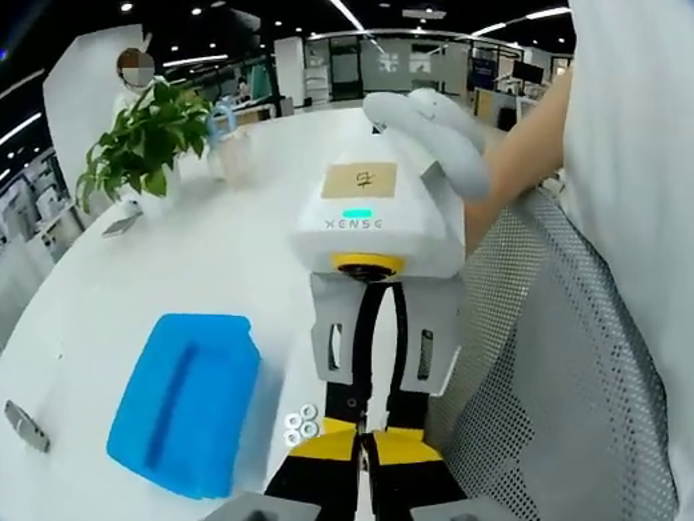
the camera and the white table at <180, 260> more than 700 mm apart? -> no
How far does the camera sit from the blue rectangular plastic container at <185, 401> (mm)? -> 228 mm
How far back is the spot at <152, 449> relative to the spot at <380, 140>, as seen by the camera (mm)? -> 85 mm
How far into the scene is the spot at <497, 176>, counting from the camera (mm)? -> 188 mm
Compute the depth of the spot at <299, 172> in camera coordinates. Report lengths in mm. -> 660 mm
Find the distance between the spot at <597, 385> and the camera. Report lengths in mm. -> 106 mm
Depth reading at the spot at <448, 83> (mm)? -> 4387 mm
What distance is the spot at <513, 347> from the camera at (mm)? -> 190 mm
